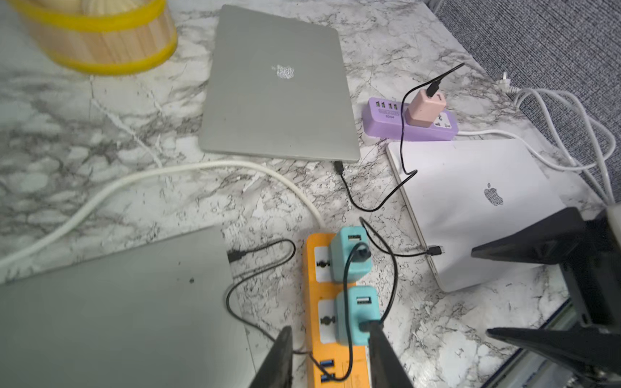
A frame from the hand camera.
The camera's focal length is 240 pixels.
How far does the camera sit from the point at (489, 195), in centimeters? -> 35.2 centimeters
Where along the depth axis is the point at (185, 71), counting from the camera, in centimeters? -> 34.2 centimeters
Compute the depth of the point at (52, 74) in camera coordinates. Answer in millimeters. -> 302 millimeters
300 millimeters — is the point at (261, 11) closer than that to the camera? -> no
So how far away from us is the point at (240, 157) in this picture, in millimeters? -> 311 millimeters
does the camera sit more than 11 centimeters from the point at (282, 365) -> no
